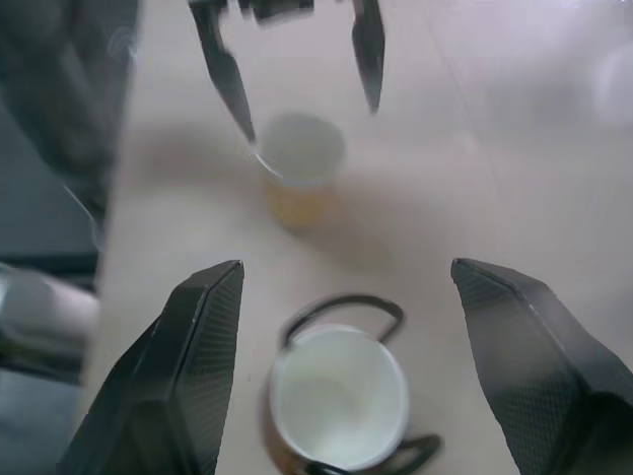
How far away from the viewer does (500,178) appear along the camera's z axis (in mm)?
443

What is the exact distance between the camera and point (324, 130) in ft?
1.100

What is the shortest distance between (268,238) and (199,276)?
0.923ft

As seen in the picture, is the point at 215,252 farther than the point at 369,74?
Yes

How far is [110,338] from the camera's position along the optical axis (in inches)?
12.26

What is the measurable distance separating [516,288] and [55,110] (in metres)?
1.027

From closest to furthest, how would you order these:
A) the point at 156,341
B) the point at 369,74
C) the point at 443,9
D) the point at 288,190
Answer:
the point at 156,341, the point at 369,74, the point at 288,190, the point at 443,9

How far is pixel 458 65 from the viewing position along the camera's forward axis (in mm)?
537

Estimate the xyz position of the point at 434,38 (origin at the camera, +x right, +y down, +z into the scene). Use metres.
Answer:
(0.167, -0.281, 0.560)

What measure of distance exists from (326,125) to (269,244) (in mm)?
116

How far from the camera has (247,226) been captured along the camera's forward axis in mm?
371

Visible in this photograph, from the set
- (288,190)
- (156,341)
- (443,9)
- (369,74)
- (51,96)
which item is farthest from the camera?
(51,96)

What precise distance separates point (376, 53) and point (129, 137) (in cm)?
29.7

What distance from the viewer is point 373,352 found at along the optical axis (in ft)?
0.799

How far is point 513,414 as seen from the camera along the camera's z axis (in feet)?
0.243

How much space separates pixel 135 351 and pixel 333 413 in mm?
216

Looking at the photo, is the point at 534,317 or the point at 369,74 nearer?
the point at 534,317

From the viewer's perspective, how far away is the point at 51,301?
44.5cm

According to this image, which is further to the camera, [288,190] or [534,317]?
[288,190]

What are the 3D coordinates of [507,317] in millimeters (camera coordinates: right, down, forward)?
(37, 15, 77)

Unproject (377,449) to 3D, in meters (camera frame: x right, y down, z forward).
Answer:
(0.034, 0.117, 0.221)

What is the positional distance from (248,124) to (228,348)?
0.585 ft

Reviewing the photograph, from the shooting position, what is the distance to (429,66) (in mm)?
525
